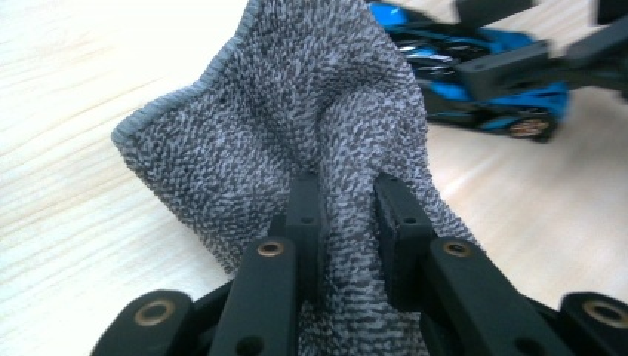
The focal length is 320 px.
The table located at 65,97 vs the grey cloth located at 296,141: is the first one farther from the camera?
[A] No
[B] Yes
[B]
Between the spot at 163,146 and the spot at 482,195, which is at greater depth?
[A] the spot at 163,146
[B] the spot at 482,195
[B]
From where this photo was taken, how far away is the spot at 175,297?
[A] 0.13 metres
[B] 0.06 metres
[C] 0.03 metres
[B]
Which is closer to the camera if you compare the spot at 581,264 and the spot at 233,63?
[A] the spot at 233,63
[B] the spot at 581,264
[A]
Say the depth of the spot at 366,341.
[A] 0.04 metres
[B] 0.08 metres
[B]
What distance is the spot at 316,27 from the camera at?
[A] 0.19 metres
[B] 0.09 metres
[B]
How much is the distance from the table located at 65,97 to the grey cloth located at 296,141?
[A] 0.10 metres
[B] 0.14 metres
[B]
